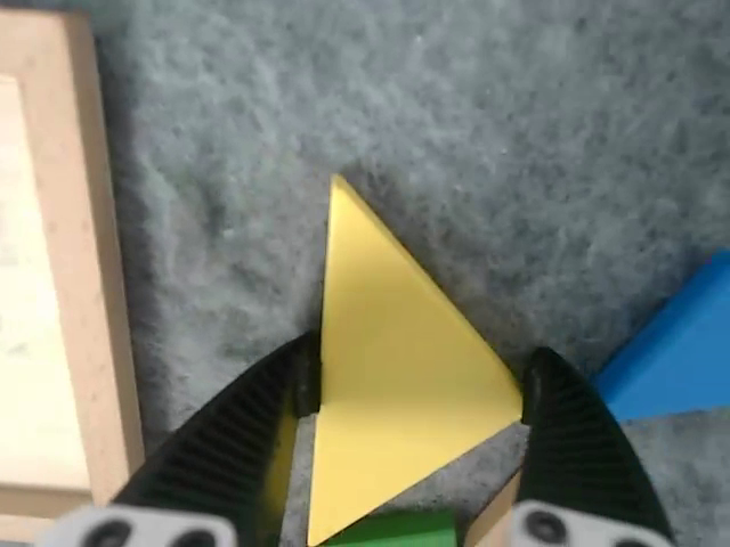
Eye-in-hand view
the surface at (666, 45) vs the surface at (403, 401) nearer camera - The surface at (666, 45).
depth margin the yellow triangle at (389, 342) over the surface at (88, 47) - 0.9 inches.
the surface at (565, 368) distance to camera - 4.2 inches.
